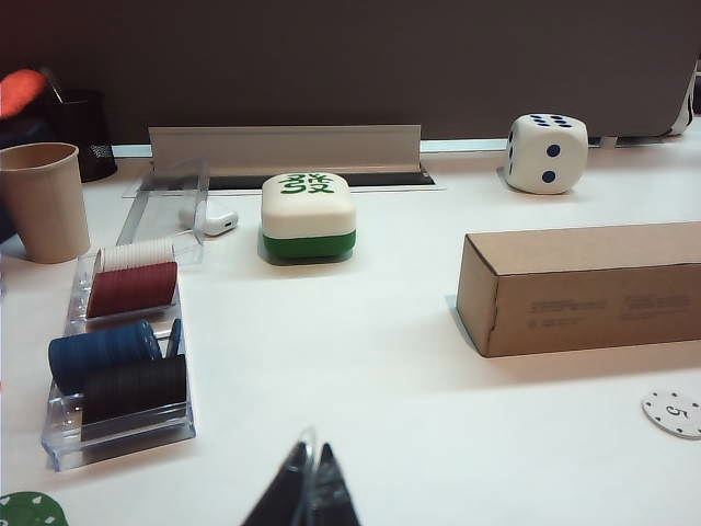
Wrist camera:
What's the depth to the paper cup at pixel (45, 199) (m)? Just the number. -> 0.427
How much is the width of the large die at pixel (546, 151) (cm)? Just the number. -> 9.4
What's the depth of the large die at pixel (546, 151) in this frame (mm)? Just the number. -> 595
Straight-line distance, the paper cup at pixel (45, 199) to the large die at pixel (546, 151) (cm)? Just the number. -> 52.5
